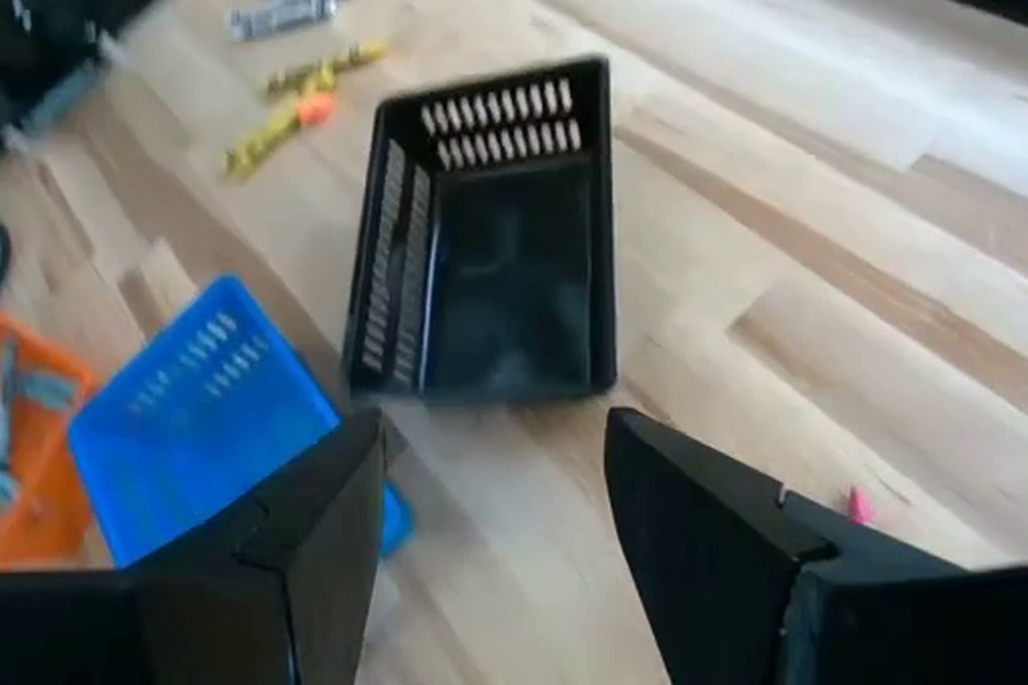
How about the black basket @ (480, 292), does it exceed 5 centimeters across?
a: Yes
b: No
a
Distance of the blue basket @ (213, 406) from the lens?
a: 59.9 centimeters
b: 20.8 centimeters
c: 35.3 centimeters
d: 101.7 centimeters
c
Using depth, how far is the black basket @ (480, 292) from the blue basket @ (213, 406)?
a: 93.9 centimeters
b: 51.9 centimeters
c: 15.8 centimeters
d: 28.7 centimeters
c
